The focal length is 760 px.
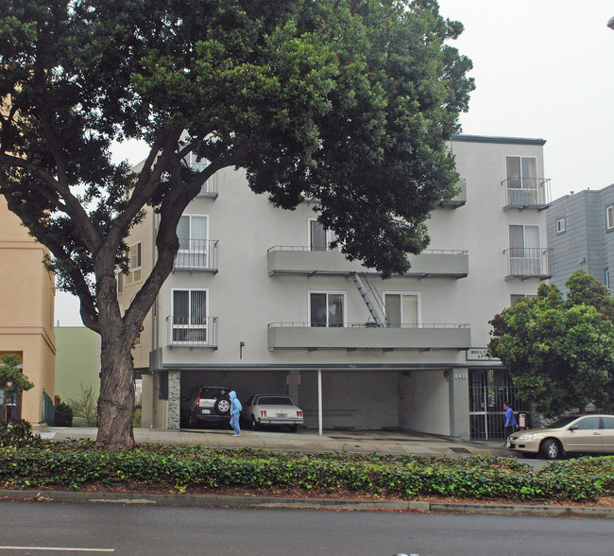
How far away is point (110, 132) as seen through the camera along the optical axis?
49.8ft

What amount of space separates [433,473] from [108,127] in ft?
29.1

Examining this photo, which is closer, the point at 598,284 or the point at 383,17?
the point at 383,17

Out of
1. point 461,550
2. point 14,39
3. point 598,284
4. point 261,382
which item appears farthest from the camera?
point 261,382

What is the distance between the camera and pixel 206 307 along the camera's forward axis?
93.5 feet

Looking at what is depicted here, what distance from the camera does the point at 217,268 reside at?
28734mm

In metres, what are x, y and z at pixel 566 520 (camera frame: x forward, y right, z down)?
(11.52, 3.91, 3.65)

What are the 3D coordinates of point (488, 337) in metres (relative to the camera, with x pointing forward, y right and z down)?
(30.39, 7.23, 2.35)

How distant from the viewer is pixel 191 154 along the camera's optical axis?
2809cm

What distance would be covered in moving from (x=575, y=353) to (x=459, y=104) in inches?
429

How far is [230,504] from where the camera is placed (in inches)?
450

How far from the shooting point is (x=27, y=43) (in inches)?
475

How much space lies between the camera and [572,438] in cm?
2233

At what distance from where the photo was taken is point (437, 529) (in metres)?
10.3

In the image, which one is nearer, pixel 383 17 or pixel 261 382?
pixel 383 17

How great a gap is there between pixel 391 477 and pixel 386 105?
6.26 meters

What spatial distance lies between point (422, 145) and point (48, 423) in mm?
22264

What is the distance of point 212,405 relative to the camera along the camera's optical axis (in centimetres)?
2758

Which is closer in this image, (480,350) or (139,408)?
(480,350)

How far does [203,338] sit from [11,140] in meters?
14.3

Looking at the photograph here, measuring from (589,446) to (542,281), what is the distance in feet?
34.1

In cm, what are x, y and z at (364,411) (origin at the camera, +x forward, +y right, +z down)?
(3341, 250, 584)

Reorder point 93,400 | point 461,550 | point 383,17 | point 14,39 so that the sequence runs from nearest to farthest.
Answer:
1. point 461,550
2. point 14,39
3. point 383,17
4. point 93,400
